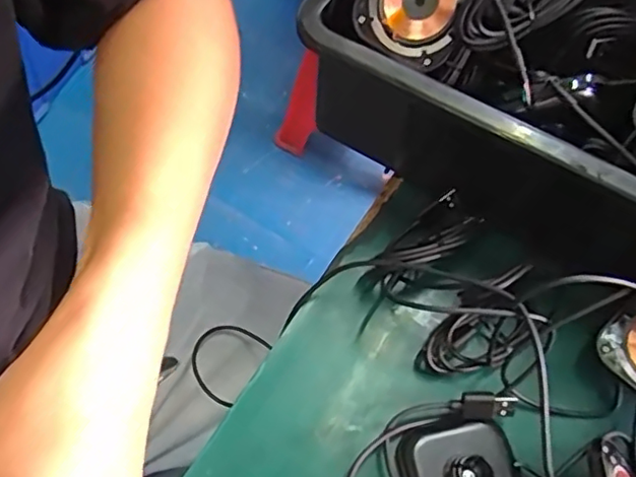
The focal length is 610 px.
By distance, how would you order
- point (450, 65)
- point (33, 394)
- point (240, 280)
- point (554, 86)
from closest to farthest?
point (33, 394)
point (554, 86)
point (450, 65)
point (240, 280)

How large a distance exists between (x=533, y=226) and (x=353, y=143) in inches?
4.82

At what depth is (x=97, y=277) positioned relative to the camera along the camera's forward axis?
0.224 m

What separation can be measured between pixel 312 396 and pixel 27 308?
20.5 cm

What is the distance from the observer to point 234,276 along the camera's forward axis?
487mm

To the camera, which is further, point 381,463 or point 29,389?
point 381,463

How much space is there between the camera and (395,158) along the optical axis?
389 millimetres

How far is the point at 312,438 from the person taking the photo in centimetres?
32.4

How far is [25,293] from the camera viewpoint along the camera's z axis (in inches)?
15.42

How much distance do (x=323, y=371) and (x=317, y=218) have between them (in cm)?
95.6

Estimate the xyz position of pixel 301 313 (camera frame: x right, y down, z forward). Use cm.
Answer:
(-1.0, 4.4, 35.7)

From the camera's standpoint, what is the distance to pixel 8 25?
0.283m

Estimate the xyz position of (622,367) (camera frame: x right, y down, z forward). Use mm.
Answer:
(160, 69, 332)

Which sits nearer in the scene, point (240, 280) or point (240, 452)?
point (240, 452)

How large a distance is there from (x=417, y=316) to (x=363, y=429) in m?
0.075

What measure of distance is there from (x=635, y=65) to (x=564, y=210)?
8.7cm

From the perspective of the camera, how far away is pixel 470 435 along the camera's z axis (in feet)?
1.060

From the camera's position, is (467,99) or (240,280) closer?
(467,99)

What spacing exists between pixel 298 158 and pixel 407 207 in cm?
95.0

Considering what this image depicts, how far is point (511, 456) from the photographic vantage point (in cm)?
32.1

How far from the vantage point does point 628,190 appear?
0.301 m

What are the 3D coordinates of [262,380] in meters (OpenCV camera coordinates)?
(-0.031, 0.079, 0.336)

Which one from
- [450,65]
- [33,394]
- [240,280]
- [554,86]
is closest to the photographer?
[33,394]
